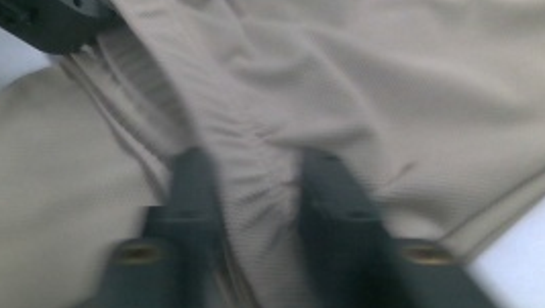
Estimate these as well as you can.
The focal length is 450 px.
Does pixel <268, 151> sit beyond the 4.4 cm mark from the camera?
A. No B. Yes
B
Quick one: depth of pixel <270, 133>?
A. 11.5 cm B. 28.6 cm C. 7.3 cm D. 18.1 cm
A
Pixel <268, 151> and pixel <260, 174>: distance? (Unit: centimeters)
1.0 cm
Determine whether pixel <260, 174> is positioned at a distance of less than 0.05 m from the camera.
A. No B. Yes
A
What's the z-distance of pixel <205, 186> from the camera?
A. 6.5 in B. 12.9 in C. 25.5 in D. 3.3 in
D
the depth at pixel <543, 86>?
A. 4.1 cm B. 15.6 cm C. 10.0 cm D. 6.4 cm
B
